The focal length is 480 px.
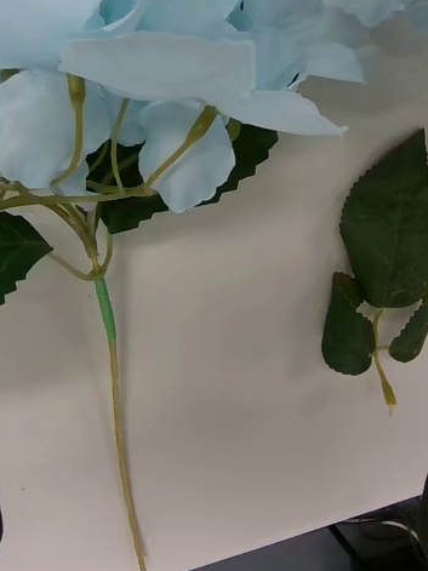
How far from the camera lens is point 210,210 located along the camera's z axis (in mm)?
194

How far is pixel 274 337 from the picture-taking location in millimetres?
222

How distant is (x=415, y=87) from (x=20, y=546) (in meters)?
0.282

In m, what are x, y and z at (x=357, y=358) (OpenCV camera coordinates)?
(0.062, 0.031, 0.210)

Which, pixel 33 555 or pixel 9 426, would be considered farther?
pixel 33 555

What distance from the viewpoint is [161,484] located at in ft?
0.805

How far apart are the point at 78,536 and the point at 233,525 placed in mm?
80

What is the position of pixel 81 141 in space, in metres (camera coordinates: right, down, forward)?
(-0.032, -0.035, 0.111)

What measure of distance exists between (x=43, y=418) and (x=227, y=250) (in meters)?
0.113

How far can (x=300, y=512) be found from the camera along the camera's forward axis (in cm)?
26.9

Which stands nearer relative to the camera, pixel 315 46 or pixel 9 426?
pixel 315 46

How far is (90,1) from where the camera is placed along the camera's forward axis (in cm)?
8.8

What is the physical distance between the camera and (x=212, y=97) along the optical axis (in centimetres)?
9.5

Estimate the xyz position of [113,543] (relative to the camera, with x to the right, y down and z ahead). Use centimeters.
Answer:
(-5.2, 13.3, 25.6)

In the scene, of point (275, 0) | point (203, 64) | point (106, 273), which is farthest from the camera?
point (106, 273)

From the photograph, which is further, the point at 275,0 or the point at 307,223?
the point at 307,223

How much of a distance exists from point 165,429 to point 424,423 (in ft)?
0.453

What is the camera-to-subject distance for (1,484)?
0.752 feet

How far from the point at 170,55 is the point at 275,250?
0.422 feet

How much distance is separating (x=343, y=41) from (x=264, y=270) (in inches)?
3.83

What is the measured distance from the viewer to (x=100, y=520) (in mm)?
248

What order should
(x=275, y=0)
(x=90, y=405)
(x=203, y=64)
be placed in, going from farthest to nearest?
(x=90, y=405) → (x=275, y=0) → (x=203, y=64)

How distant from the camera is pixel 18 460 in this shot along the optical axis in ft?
0.740
